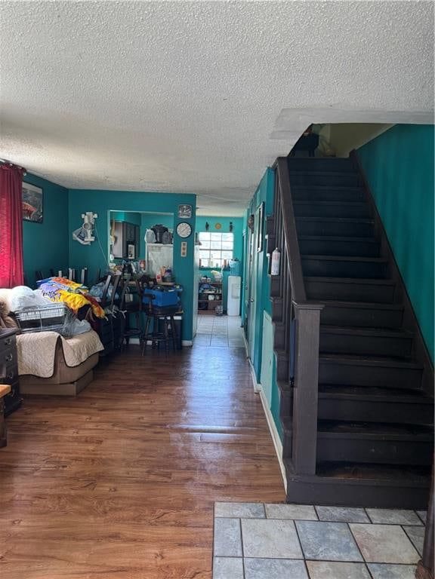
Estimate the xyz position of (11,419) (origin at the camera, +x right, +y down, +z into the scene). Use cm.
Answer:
(-173, 109, 312)

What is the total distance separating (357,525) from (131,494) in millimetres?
1286

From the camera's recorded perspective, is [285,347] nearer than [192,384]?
Yes

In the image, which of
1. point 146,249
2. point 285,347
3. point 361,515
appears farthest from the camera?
point 146,249

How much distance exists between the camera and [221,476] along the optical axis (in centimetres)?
241

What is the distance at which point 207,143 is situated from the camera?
304cm

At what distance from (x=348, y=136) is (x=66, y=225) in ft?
13.5

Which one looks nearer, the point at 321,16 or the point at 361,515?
the point at 321,16

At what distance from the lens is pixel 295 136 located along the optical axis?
2.75 metres

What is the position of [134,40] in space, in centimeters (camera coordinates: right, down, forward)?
(-36, -106, 158)

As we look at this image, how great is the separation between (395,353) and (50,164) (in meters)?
3.82

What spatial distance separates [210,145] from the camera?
3080mm

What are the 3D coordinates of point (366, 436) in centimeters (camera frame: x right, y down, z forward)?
(90, 89, 224)

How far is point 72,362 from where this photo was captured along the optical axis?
11.8 feet

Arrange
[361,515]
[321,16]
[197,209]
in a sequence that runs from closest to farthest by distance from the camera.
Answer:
[321,16] < [361,515] < [197,209]

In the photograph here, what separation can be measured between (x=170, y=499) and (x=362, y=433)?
121cm

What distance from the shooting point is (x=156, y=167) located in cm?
398

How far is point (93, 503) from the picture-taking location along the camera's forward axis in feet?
6.94

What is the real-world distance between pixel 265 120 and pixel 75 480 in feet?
8.60

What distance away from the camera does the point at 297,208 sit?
3.76m

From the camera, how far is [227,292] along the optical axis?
29.7 ft

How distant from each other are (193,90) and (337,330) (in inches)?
72.5

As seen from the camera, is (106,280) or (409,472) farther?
(106,280)
